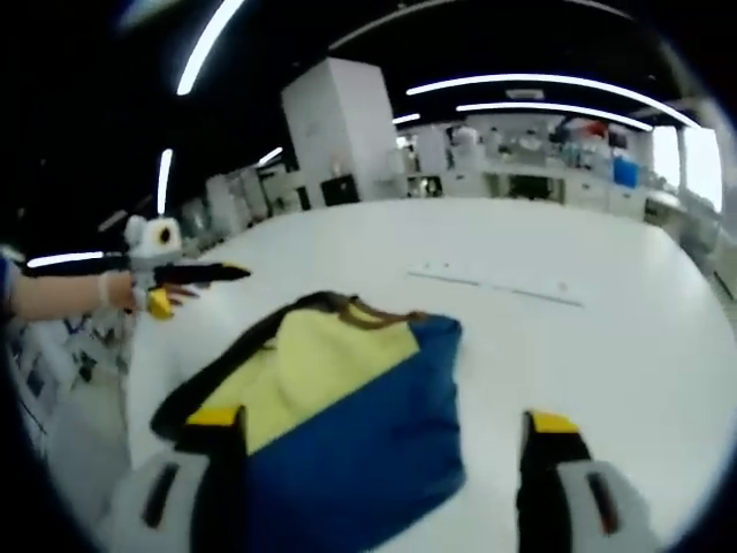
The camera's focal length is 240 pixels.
- Report the depth value at the spot at pixel x=457, y=480.
- 4.9 inches.
- What's the 3D distance the spot at pixel x=453, y=384 to the spot at pixel x=537, y=277?
- 9.5 inches.
- What margin of depth does the spot at pixel x=537, y=277 have over the spot at pixel x=453, y=384?
- 4.7 inches.
- Please compare the spot at pixel x=215, y=237 and the spot at pixel x=377, y=145 and say which is nearer to the camera.
- The spot at pixel x=377, y=145.
